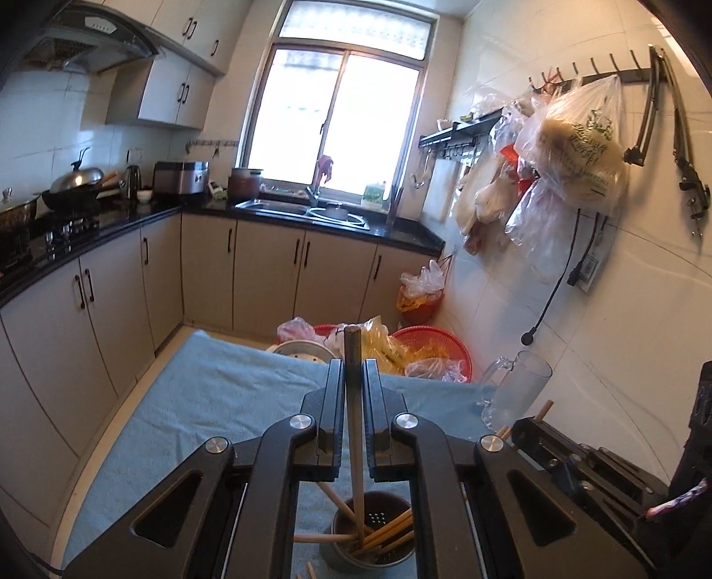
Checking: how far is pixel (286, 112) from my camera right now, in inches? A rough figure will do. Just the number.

63

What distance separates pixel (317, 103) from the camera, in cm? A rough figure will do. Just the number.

157

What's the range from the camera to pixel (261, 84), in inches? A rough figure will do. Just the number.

57

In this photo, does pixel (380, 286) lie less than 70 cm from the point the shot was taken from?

no

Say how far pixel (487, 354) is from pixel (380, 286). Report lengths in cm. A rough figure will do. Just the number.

74

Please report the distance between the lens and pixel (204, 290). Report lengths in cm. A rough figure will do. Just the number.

144

